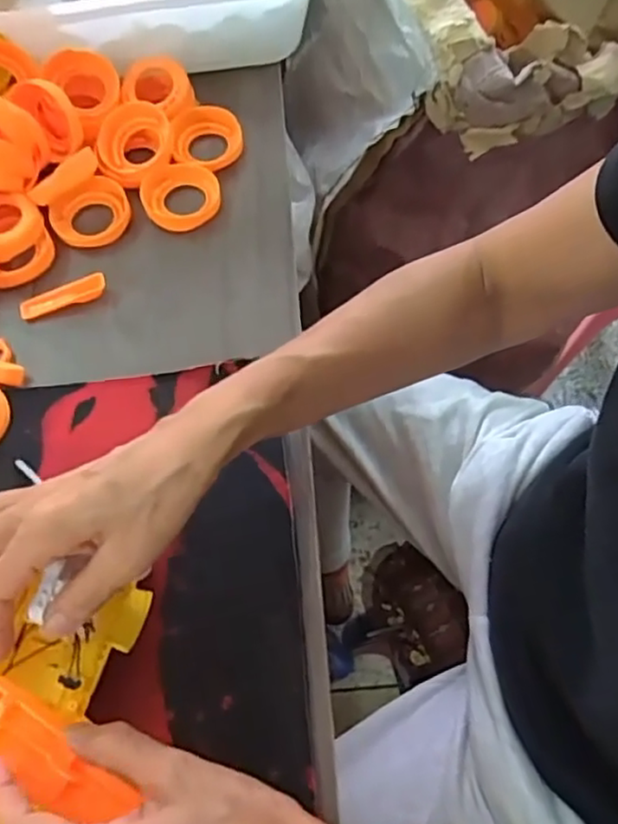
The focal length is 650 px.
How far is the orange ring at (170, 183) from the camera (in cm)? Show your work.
Opposite edges: (139, 197), (221, 197)
True span ≈ 6.3 cm
Span in the image = 221 − 139 = 82 px
Depth = focal length × true span / span in the image = 650 × 6.3 / 82 = 49.9 cm
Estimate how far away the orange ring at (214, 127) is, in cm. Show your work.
Opposite edges: (173, 139), (243, 139)
True span ≈ 5.6 cm
Span in the image = 243 − 173 = 70 px
Depth = focal length × true span / span in the image = 650 × 5.6 / 70 = 52.0 cm
